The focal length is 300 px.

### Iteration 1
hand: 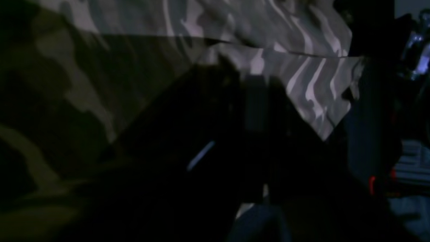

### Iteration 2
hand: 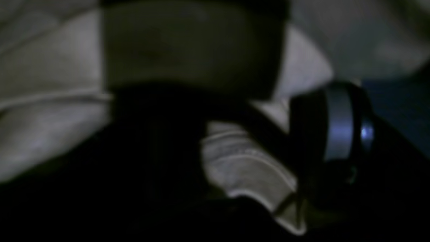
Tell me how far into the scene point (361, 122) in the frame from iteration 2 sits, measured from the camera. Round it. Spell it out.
Seven centimetres.
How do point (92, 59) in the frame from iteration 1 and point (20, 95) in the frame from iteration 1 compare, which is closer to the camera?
Point (20, 95) in the frame from iteration 1.
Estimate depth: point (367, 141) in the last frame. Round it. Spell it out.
Seven centimetres.
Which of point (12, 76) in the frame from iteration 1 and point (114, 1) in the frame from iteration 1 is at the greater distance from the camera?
Point (114, 1) in the frame from iteration 1.
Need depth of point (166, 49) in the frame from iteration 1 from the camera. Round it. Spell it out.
Nineteen centimetres.
